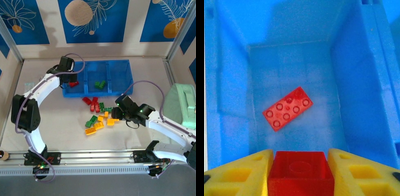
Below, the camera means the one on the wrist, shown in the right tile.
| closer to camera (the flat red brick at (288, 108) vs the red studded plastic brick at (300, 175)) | red studded plastic brick |
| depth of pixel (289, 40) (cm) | 23.8 |
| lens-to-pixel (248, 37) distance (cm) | 21.4 |
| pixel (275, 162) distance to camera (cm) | 8.6 |
